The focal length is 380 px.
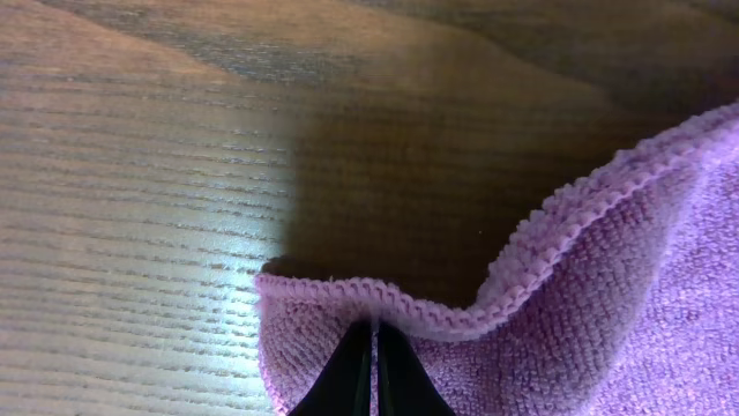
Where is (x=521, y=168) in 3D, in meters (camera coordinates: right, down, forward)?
(0.035, -0.009, 0.088)

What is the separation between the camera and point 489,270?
9.3 centimetres

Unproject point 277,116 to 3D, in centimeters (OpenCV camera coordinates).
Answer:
(-2.2, -2.1, 8.6)

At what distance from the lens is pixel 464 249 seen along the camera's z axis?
9.2cm

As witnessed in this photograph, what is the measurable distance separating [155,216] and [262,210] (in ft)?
0.088

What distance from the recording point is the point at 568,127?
8.6cm

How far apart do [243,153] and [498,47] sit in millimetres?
62

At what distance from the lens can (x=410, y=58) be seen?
8.3cm

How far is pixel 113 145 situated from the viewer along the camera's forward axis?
87 millimetres

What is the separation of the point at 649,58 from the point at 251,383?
12.5 cm

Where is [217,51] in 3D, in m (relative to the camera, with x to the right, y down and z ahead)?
(-0.035, -0.035, 0.083)

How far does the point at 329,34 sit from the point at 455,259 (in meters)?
0.060

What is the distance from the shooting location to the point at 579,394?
90 millimetres

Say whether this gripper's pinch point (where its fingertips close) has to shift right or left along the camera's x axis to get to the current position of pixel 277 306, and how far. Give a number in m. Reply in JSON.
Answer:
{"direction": "left", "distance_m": 0.023}

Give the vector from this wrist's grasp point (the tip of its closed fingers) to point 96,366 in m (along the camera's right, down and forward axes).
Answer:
(-0.074, 0.009, 0.005)

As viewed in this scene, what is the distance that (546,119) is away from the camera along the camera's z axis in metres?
0.085

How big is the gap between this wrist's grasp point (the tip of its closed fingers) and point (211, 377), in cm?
4.4

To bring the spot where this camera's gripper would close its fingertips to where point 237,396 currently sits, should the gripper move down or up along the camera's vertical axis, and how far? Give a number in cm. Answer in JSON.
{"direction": "down", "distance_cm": 1.8}

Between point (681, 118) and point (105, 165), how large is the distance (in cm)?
13.5

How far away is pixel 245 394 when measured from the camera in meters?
0.102

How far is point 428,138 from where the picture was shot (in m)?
0.086

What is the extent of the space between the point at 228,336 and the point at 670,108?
12.0 centimetres
